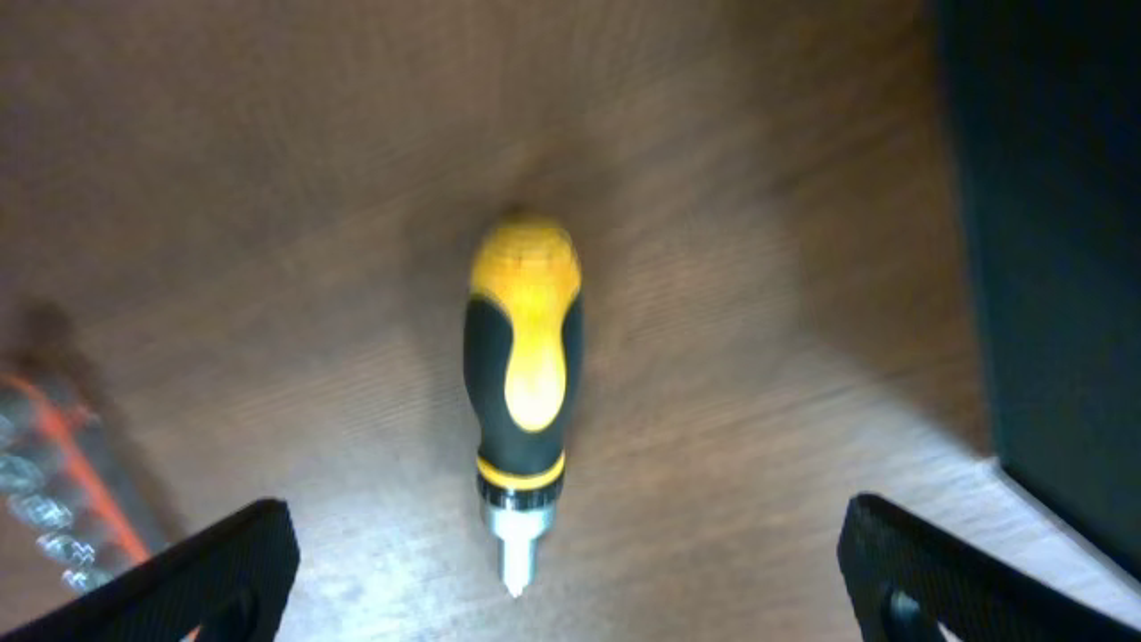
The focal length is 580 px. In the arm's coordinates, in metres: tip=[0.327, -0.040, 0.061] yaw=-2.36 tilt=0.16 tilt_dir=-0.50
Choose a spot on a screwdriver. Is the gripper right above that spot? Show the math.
Screwdriver: at (525, 304)
Spot straight below the gripper: (578, 397)
Gap right in the image ≈ -0.013 m
Gap up in the image ≈ 0.025 m
Image right, in the arm's axes = (cos(yaw), sin(yaw)) = (cos(-2.36), sin(-2.36)) = (-0.710, -0.704)
Image up, in the arm's axes = (-sin(yaw), cos(yaw)) = (0.704, -0.710)
Move = gap right × image right + gap up × image up = -0.013 × (-0.710, -0.704) + 0.025 × (0.704, -0.710) = (0.027, -0.009) m
Goal = tip + move = (0.327, -0.040) + (0.027, -0.009) = (0.354, -0.049) m
Length of the move = √(0.027² + (-0.009)²) = 0.028 m
Lined up (within 0.02 m)? 0.028 ≥ 0.02, so no
